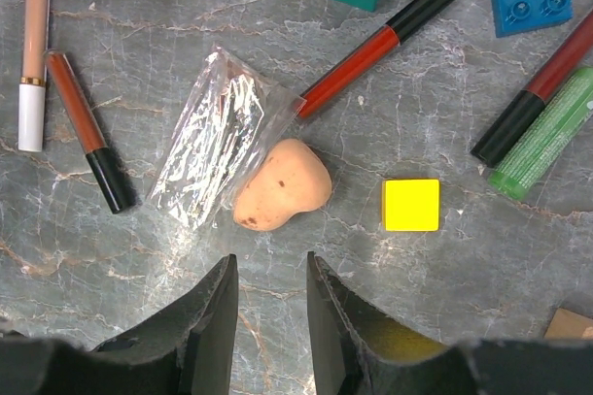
Which item is farther from the fingertips of the robot's gripper, the red tube at (382, 42) or the white cap at (33, 92)?
(a) the white cap
(b) the red tube
Answer: a
Please say which is farther from the gripper's fingertips: the green tube at (579, 97) or the yellow block at (407, 194).
(a) the yellow block
(b) the green tube
Answer: b
